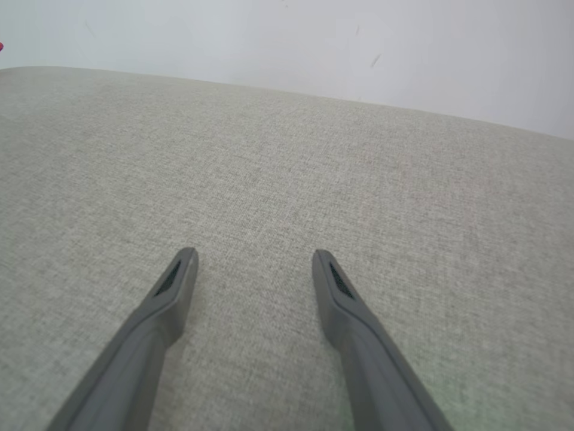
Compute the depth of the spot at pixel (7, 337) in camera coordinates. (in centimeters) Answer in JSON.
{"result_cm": 8.5}
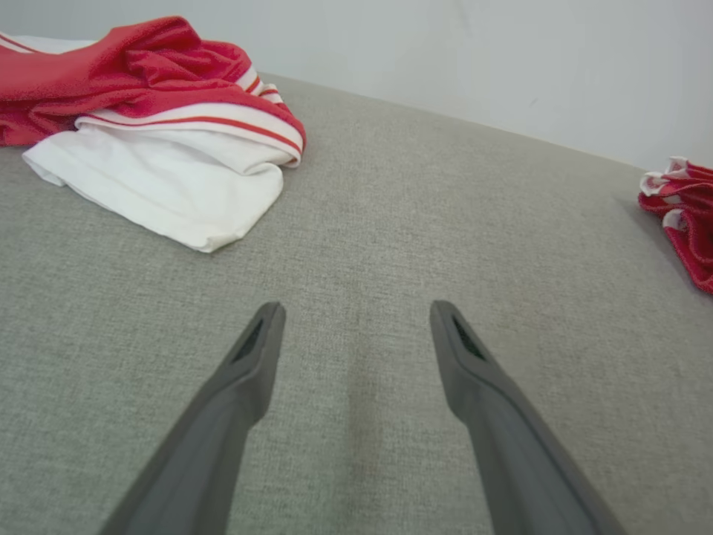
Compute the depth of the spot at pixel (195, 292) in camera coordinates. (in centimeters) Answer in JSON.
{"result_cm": 15.6}
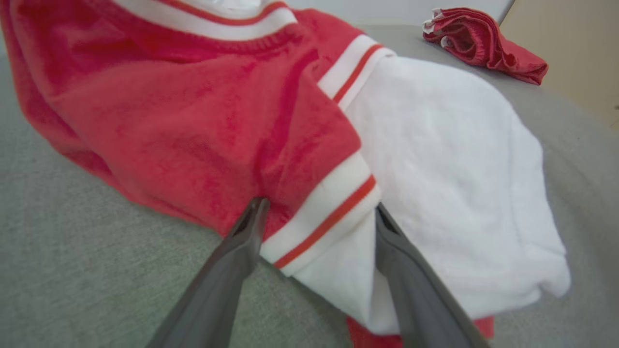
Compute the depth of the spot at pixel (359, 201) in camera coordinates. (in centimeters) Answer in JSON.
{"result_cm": 8.6}
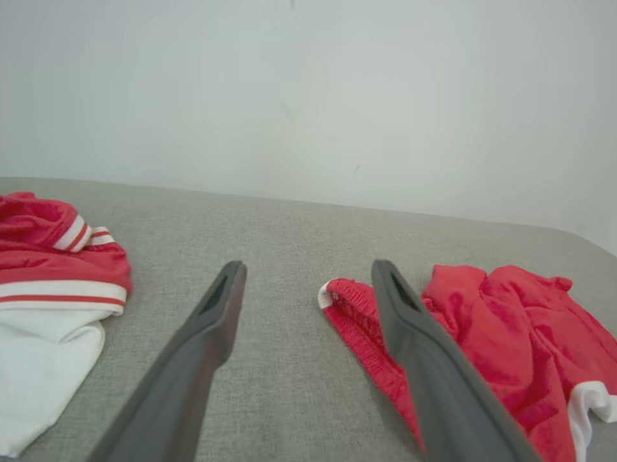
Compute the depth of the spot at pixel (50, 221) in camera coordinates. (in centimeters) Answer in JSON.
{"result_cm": 21.7}
